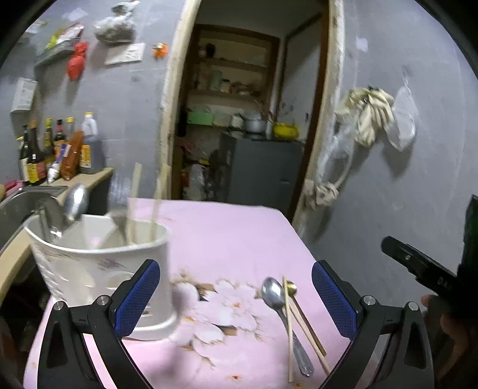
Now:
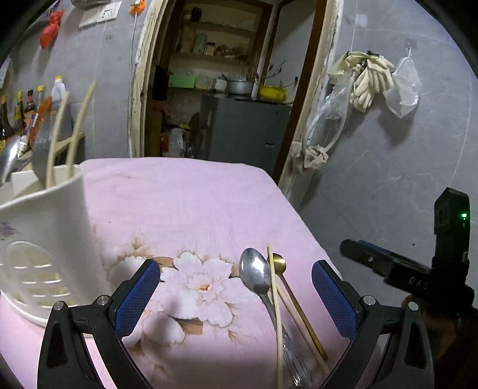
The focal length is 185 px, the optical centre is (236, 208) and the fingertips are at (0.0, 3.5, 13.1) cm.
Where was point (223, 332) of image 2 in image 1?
[251, 334]
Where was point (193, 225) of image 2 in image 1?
[225, 260]
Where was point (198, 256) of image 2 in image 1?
[231, 283]
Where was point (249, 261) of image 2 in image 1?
[269, 286]
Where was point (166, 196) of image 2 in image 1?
[203, 237]
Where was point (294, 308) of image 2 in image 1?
[302, 319]
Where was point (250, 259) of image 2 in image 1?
[270, 285]
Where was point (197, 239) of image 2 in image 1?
[230, 270]
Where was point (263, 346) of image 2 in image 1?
[279, 344]
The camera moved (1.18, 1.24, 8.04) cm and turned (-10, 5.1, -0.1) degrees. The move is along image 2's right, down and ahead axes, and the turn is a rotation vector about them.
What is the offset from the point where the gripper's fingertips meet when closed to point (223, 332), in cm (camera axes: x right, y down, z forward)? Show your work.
Same point in image 1: (251, 334)
Lens distortion: too large to triangulate
Depth: about 13.8 cm
Right of the camera: about -1.1 cm
Down from the camera: about 11.1 cm
From the fingertips = (right, down, depth) - fingertips = (-1.1, 11.1, 13.8) - (0.0, 3.5, 13.1) = (-1.1, 7.6, 0.7) cm
Between the fingers? no
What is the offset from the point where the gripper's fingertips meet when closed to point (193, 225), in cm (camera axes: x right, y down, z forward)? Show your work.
Same point in image 1: (225, 260)
Lens distortion: too large to triangulate
Depth: about 24.6 cm
Right of the camera = (x - centre x) * depth / focal length = (193 - 236) * 24.6 / 185 = -5.7 cm
Down from the camera = (y - centre y) * depth / focal length = (225 - 208) * 24.6 / 185 = 2.3 cm
From the fingertips = (right, down, depth) - fingertips = (-5.7, 2.3, 24.6) - (0.0, 3.5, 13.1) = (-5.7, -1.2, 11.5) cm
Between the fingers? no
